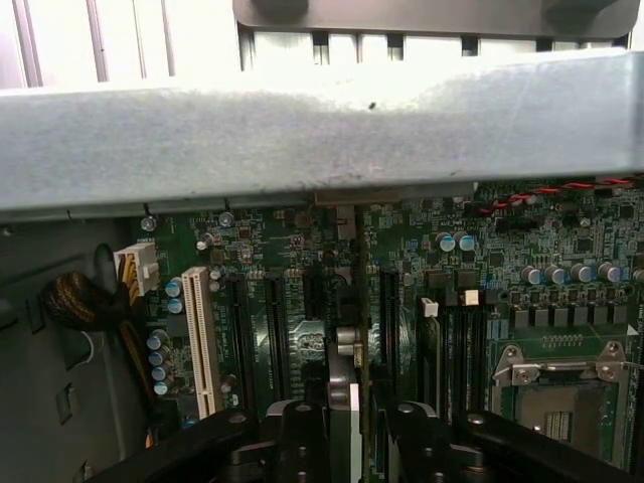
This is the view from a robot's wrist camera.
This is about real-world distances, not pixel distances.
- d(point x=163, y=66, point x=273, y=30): 6 centimeters
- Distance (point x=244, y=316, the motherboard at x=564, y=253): 17 centimeters
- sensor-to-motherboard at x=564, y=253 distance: 21 centimeters
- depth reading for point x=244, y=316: 21 centimeters
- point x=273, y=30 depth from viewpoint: 21 centimeters
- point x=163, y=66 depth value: 21 centimeters
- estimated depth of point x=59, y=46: 21 centimeters
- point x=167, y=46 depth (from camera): 21 centimeters
